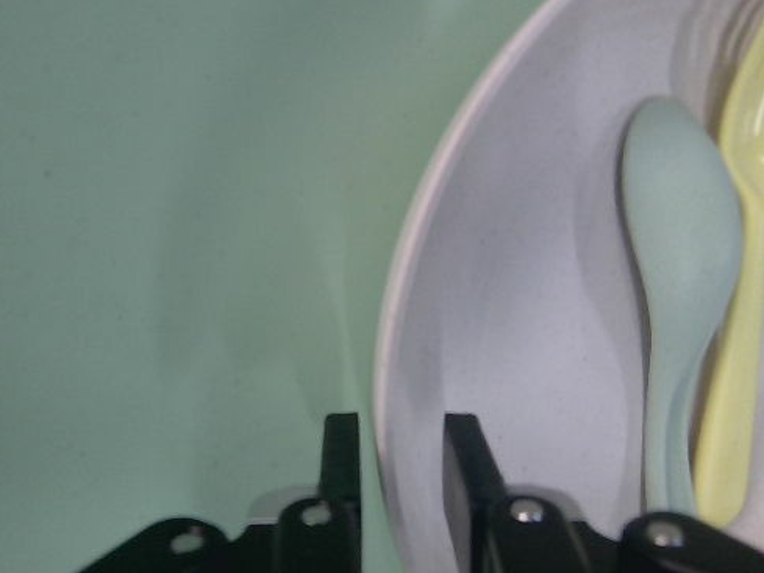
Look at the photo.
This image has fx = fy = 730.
Question: Hey, is the fork @ [753, 224] within 9 centimeters of your fingertips right now? Write 1 for yes and 0 for no.
Answer: 0

Question: Is the plate @ [514, 317] less than 3.1 centimeters from where the fingers end? Write 1 for yes and 0 for no.
Answer: 0

